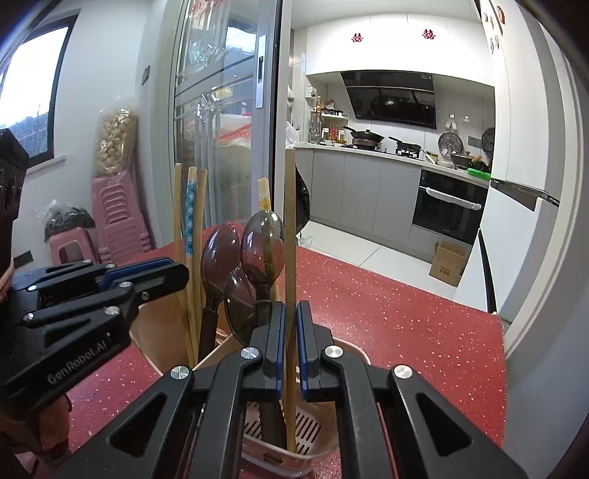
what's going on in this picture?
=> a black gripper is closing around a chopstick in a holder of spoons and chopsticks on a red table, with a kitchen in the background.
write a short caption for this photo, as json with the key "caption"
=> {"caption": "a black gripper reaching for a chopstick in a utensil holder on a red table"}
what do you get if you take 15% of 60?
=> 15% of 60 is 9.
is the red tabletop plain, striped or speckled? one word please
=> speckled
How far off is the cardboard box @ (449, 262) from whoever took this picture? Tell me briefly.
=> It's roughly 132.9 centimeters from the lens.
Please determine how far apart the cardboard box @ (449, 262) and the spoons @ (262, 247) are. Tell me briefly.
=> 167.3 centimeters
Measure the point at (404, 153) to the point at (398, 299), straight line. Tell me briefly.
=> I get 182.5 centimeters.
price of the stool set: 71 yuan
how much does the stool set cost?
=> 71 yuan
